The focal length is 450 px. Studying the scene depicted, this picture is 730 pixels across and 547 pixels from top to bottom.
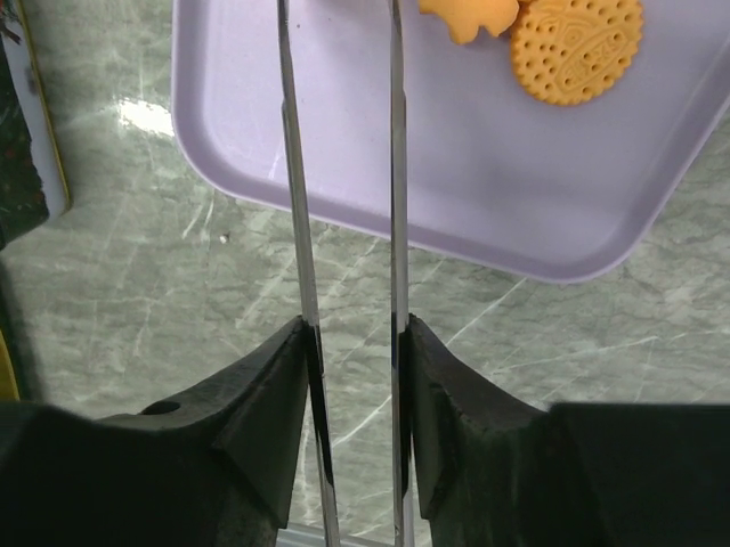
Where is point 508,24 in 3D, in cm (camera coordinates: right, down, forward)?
(4.8, -8.8, 15.9)

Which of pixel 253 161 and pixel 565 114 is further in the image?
pixel 253 161

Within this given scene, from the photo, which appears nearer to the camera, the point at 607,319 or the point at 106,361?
the point at 607,319

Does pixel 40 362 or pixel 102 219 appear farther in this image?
pixel 40 362

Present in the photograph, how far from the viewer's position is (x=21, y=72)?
19.6 cm

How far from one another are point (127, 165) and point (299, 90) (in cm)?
10.0

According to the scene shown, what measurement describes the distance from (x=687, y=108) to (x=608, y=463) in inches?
8.26

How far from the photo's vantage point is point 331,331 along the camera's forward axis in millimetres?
267

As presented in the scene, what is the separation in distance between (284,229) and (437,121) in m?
0.095

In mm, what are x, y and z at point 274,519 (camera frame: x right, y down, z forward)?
(-22, 54, 97)

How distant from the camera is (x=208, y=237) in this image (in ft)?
0.794

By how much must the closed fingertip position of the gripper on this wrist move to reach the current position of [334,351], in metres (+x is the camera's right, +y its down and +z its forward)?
(-0.018, 0.031, 0.126)

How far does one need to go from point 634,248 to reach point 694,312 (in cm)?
5.6

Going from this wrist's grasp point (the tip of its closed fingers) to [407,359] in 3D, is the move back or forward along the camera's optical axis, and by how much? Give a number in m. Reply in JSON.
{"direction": "back", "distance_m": 0.019}

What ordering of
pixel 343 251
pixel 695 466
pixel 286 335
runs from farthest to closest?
pixel 343 251 > pixel 286 335 > pixel 695 466

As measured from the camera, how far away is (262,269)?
0.249m

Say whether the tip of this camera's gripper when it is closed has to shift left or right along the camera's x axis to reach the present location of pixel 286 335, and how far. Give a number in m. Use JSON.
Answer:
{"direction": "left", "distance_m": 0.019}

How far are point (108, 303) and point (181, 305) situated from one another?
0.047 meters

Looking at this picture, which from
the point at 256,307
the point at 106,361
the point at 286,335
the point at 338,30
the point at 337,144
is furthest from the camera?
the point at 106,361

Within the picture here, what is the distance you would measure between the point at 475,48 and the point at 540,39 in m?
0.026

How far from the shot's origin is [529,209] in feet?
0.705

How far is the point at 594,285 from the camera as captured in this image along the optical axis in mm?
237

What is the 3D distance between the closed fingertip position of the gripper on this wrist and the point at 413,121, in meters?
0.101

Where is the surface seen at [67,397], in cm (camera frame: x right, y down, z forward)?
(-22.0, 9.1, 31.9)

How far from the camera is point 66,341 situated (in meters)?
0.290

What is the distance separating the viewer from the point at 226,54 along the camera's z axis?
0.192 meters

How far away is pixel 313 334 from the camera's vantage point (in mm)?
142
